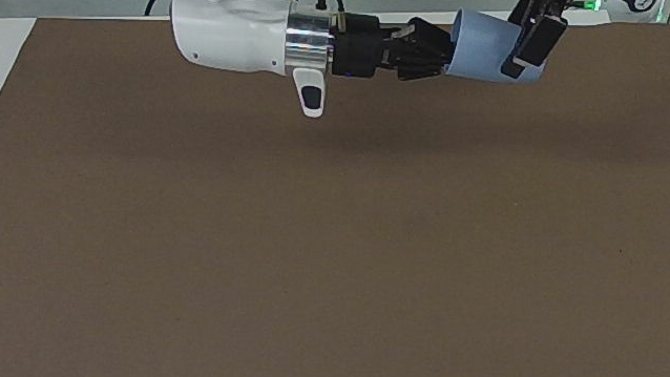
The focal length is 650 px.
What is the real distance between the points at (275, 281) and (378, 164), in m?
0.25
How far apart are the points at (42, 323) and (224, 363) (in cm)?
26.4
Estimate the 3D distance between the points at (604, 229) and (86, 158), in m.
0.83
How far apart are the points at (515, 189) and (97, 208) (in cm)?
65.0
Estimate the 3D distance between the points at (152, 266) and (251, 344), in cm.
19.7
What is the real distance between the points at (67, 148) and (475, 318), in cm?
71.3
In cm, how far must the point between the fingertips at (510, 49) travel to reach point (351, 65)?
18.6
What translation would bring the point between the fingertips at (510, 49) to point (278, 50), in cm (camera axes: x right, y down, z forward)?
-26.3, 0.6, -3.2
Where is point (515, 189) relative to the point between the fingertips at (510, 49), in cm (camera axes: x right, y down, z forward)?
4.4, 18.0, 27.9
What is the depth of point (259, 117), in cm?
110.4
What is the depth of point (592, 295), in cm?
92.8
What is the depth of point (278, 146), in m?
1.07
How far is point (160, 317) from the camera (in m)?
0.90
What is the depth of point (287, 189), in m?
1.02
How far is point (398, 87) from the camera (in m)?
1.15
